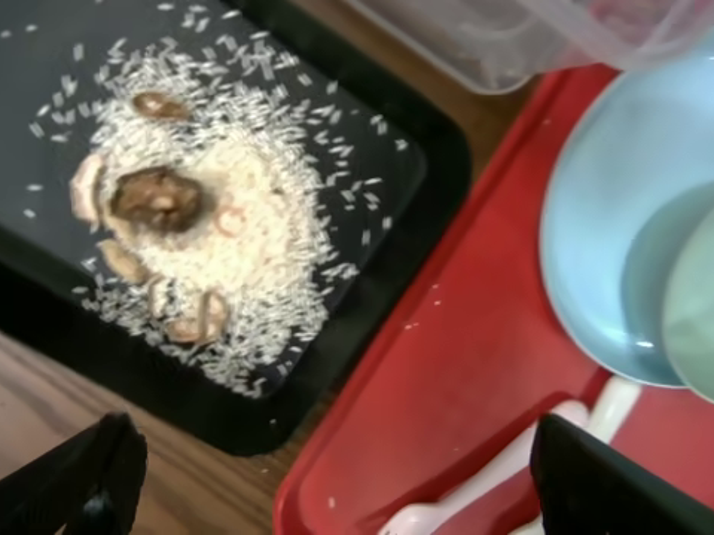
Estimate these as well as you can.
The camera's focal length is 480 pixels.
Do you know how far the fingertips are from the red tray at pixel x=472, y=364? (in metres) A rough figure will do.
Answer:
0.20 metres
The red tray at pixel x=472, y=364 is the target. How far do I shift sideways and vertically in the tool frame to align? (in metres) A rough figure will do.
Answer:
right 0.08 metres; down 0.10 metres
